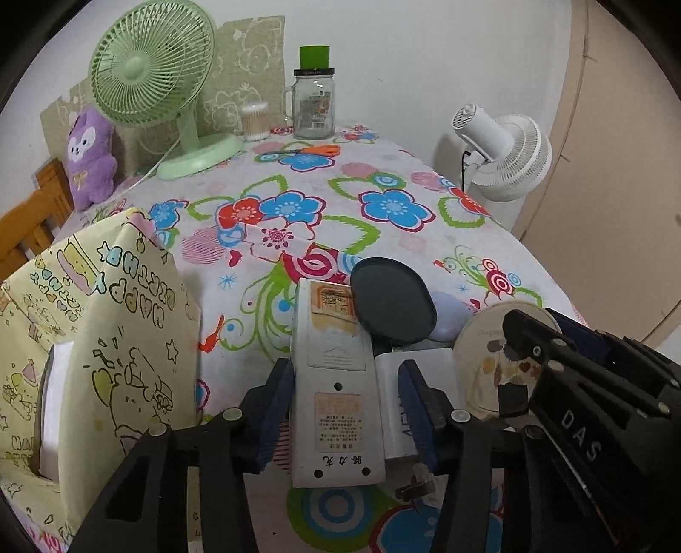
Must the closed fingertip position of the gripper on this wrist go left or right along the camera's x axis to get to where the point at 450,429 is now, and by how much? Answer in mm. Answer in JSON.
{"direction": "right", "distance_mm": 34}

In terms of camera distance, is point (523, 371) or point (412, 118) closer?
point (523, 371)

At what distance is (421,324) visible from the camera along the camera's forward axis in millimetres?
156

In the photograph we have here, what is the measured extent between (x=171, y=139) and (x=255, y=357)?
0.544 meters

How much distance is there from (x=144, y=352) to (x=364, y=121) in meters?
0.661

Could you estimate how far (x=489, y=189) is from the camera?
0.562 meters

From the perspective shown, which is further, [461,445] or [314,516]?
[314,516]

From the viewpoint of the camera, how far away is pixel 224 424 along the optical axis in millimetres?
70

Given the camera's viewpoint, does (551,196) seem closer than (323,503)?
No

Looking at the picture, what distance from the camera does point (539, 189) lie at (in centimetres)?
84.2

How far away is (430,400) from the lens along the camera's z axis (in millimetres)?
86

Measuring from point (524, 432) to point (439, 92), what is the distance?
78.3 cm

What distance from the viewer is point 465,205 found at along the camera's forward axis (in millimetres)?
286

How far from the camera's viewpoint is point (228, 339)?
0.538ft

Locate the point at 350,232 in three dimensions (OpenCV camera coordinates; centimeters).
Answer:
(0.6, -6.0, 23.6)

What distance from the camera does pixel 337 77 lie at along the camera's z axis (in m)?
0.431

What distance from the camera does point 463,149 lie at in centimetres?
69.1

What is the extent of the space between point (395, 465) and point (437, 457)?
2.85 inches

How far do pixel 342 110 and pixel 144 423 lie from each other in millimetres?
656

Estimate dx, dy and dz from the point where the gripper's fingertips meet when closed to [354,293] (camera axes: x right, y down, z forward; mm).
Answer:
(7, -37, 34)

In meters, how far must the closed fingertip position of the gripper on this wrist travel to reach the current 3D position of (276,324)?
0.064

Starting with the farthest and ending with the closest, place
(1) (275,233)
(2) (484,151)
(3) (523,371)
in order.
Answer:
(2) (484,151) > (1) (275,233) > (3) (523,371)

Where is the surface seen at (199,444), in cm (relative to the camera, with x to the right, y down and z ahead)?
(-4.5, 4.6, 6.3)

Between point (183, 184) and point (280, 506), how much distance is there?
408mm

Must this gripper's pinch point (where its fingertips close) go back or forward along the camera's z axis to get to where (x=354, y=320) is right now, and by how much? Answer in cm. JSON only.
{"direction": "forward", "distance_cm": 2.1}

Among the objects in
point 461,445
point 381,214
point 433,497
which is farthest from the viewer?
point 381,214

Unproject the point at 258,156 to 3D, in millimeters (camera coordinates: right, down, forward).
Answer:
(-135, -226, 361)
